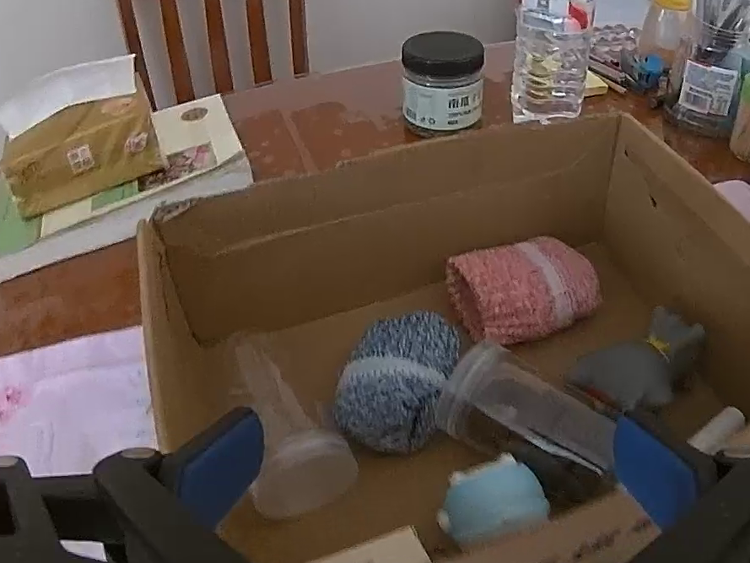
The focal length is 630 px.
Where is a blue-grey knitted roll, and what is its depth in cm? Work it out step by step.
Location: (398, 379)
Opposite edges: (346, 362), (441, 394)
Size in pixels = √((441 - 346)² + (394 - 362)²) = 100 px
True size ≈ 5.2 cm
Depth = focal length × true size / size in pixels = 630 × 5.2 / 100 = 32.8 cm
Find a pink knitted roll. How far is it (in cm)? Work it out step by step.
Location: (524, 284)
Opposite edges: (454, 306), (597, 276)
Size in pixels = √((597 - 454)² + (306 - 276)²) = 146 px
True size ≈ 8.9 cm
Depth = focal length × true size / size in pixels = 630 × 8.9 / 146 = 38.4 cm
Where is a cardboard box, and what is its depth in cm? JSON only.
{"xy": [380, 216], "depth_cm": 36.0}
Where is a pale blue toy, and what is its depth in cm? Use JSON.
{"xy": [497, 500], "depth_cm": 25.4}
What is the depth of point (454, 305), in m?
0.392
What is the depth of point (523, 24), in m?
0.499
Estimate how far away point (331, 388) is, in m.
0.348
